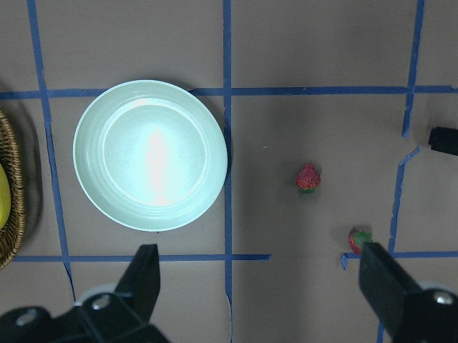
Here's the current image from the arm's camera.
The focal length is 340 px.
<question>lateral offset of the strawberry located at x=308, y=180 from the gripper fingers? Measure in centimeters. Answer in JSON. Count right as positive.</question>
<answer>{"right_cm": 7.8}</answer>
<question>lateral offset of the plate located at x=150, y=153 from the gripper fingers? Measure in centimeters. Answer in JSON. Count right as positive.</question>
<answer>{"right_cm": -13.0}</answer>
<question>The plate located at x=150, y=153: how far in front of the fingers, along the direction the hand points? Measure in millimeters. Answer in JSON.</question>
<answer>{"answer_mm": 291}</answer>
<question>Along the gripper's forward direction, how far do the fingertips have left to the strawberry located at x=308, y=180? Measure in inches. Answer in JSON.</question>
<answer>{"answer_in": 11.0}</answer>
